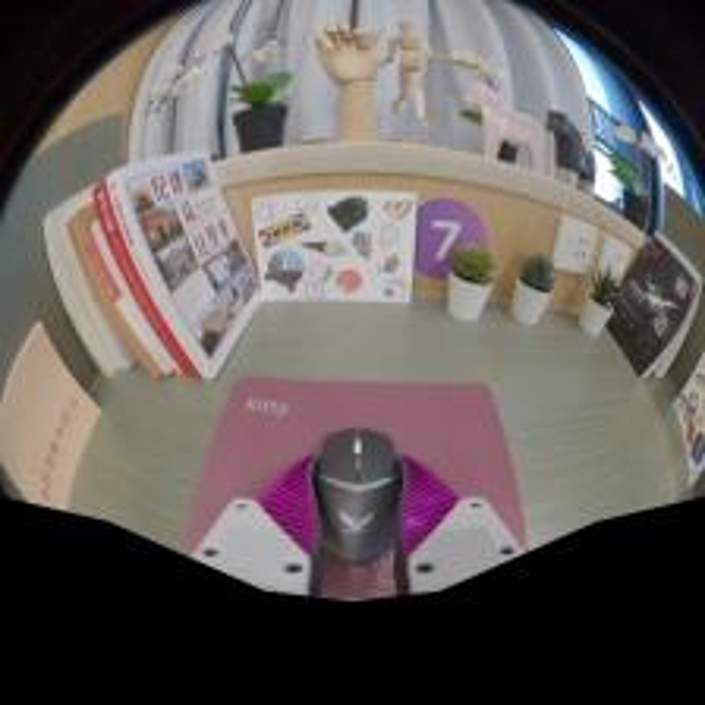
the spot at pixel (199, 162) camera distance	23.5 centimeters
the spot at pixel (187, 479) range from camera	18.6 centimeters
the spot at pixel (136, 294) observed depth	19.9 centimeters
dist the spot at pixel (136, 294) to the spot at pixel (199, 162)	18.3 centimeters
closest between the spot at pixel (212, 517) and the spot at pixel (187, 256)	the spot at pixel (212, 517)
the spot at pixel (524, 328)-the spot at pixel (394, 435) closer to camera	the spot at pixel (394, 435)
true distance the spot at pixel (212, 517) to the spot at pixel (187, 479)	4.5 centimeters
